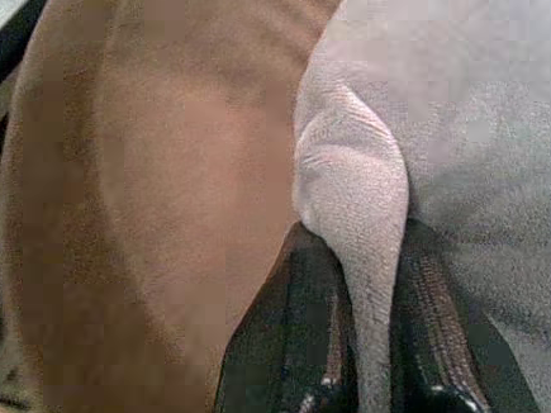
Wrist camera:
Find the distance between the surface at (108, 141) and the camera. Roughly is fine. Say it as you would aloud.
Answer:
Thirteen inches.
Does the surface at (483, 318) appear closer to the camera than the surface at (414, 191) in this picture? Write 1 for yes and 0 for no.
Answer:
1
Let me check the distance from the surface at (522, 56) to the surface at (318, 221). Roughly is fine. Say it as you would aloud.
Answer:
Two inches.
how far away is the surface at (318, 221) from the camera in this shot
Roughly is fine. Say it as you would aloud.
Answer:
Three inches.
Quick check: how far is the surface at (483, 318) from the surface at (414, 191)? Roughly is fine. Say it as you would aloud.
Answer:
One inch.
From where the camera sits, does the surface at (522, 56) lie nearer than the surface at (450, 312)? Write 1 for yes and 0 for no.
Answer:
0
